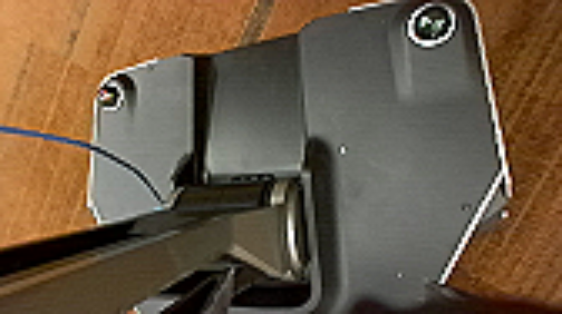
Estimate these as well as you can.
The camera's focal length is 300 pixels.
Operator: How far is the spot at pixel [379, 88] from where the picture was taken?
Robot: about 0.405 metres
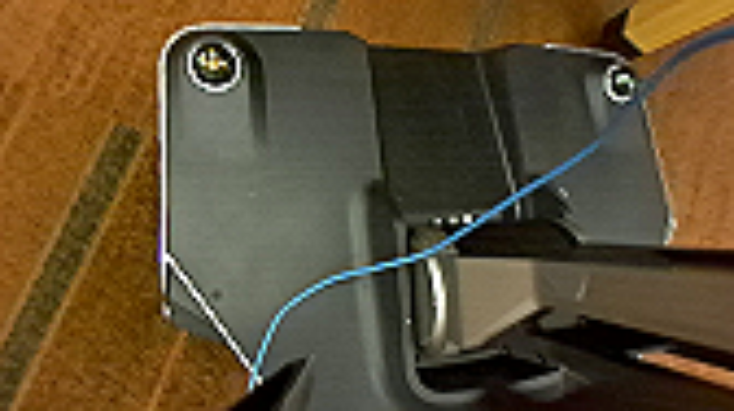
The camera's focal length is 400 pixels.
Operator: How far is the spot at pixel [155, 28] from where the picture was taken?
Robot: about 0.667 metres
